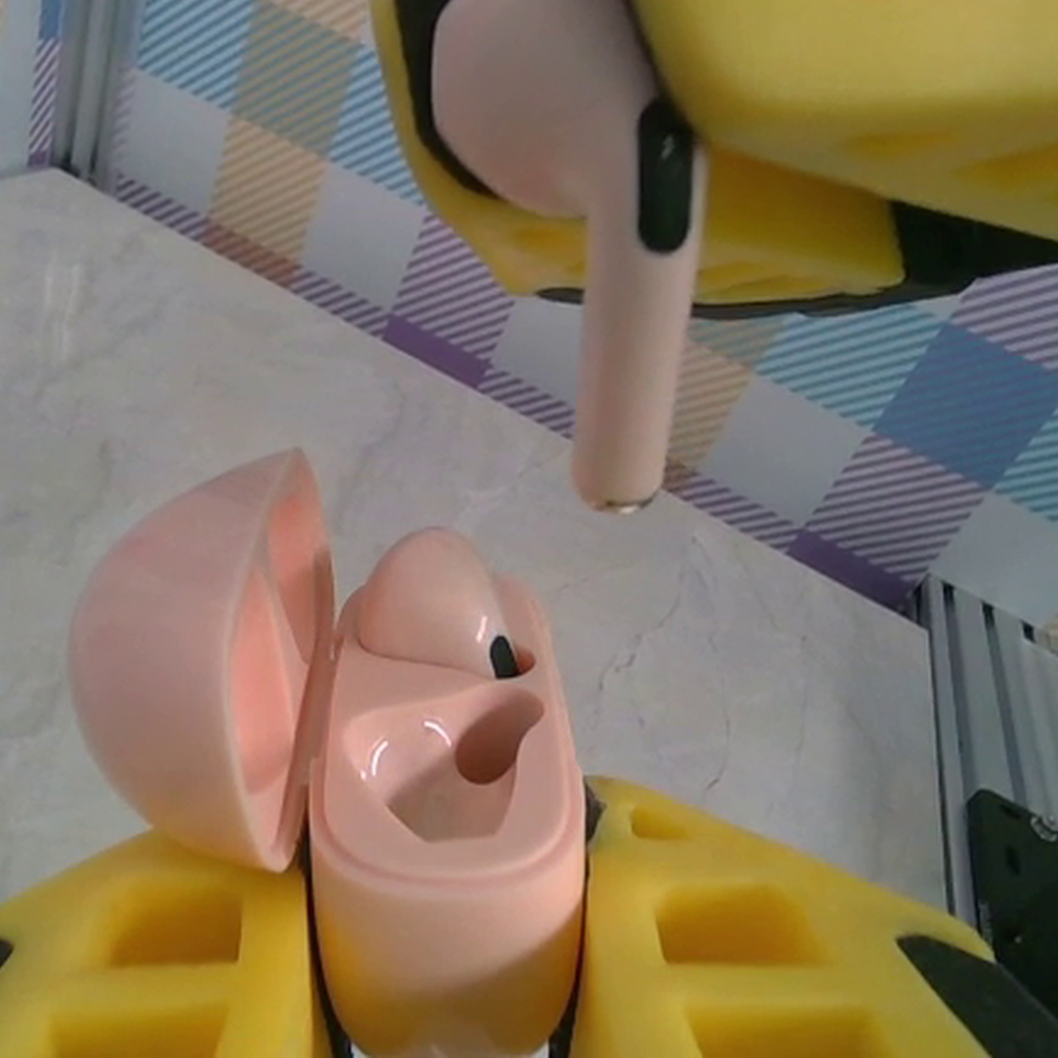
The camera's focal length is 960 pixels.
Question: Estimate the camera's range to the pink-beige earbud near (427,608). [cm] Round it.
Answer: roughly 8 cm

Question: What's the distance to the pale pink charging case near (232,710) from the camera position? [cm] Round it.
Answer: roughly 6 cm

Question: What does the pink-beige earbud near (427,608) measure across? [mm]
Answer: roughly 12 mm

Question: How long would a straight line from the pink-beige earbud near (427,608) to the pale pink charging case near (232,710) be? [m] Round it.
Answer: roughly 0.03 m

